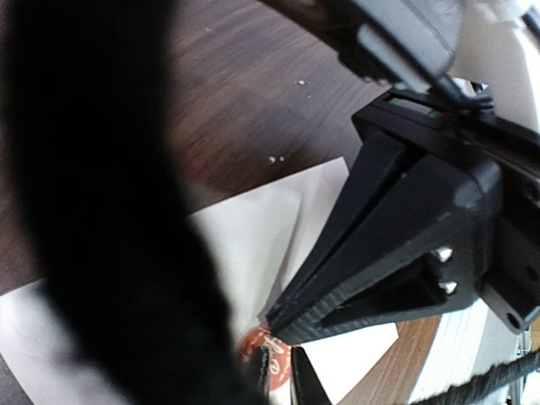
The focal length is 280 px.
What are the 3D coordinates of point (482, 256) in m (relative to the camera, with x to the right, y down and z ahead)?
(0.065, 0.014, 0.073)

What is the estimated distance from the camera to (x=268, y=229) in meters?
0.110

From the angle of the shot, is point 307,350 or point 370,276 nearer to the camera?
point 370,276

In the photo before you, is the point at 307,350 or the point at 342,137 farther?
the point at 342,137

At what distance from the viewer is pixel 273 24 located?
0.129 m

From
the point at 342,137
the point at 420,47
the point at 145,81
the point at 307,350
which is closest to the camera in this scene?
the point at 420,47

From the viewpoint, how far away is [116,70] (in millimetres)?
82

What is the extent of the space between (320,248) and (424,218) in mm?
37

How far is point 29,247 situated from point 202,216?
0.193 ft

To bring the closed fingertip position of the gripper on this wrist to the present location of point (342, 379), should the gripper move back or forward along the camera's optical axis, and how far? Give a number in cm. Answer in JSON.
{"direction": "forward", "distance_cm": 3.0}

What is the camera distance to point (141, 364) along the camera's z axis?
2.97 inches

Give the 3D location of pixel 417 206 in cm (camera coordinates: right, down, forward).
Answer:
(3.6, -0.1, 6.8)

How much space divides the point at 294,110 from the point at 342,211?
61 millimetres

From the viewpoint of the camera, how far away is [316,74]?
141 millimetres

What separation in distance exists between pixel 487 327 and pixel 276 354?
33.2cm

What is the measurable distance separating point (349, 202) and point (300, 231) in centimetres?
3.4

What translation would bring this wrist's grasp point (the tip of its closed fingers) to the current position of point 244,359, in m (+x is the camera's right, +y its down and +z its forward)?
(-0.013, 0.002, 0.001)

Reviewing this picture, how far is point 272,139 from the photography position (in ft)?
0.386

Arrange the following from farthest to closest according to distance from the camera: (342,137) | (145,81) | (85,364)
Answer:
(342,137), (145,81), (85,364)

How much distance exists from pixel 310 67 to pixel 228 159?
7.7cm

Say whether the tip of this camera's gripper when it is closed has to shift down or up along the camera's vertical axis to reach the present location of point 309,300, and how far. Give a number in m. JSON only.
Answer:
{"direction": "up", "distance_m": 0.025}

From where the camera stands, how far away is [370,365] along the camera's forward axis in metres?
0.136

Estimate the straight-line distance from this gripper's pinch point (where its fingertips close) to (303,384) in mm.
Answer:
27

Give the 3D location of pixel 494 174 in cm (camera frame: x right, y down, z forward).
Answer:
(5.5, -0.9, 5.7)

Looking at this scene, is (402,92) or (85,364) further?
(402,92)

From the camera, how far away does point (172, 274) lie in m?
0.087

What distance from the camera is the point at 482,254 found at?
7.2 cm
